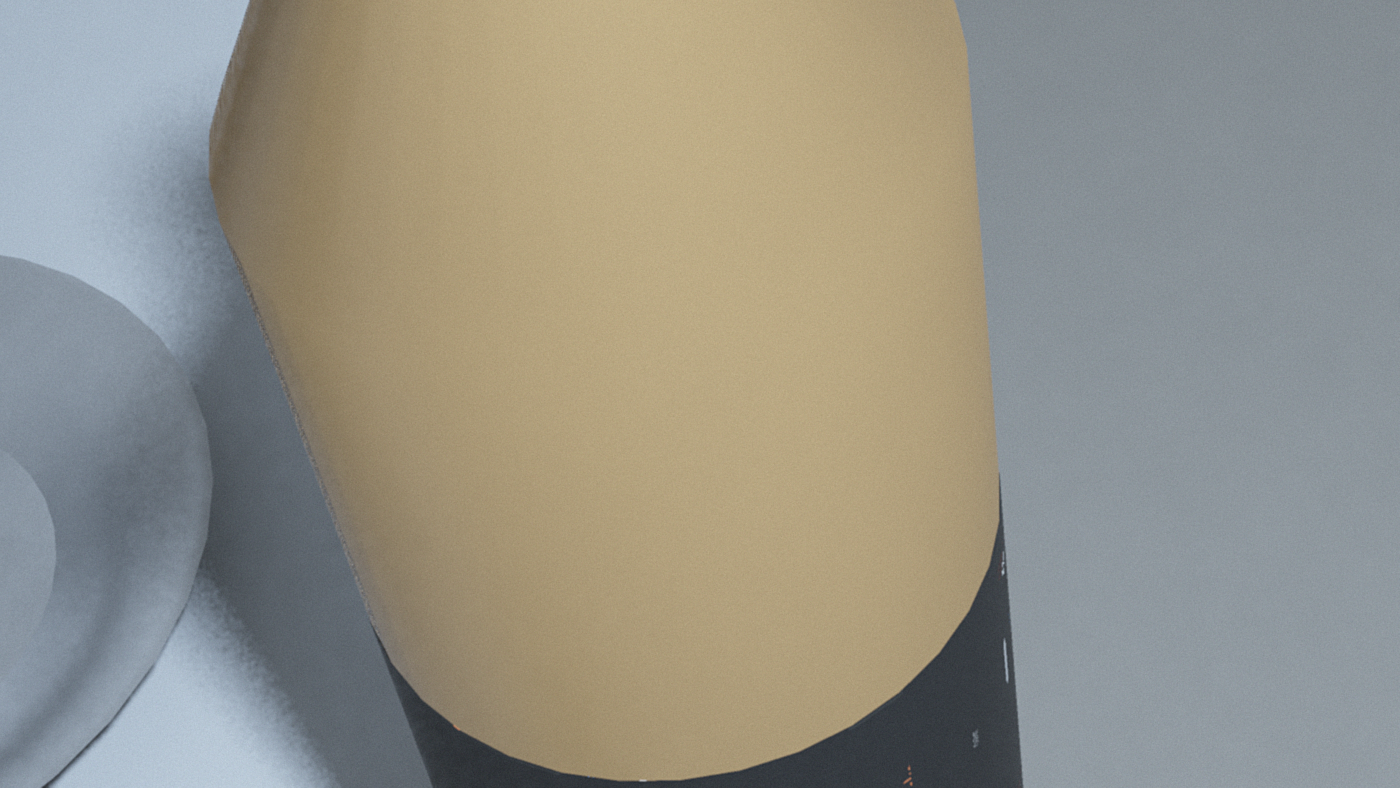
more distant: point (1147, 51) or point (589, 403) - Point (1147, 51).
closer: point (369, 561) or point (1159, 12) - Point (369, 561).
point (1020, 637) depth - 137.9 centimetres.
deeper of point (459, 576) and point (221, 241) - Point (221, 241).
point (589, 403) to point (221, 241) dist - 36.9 centimetres.
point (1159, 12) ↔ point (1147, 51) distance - 3.6 centimetres.
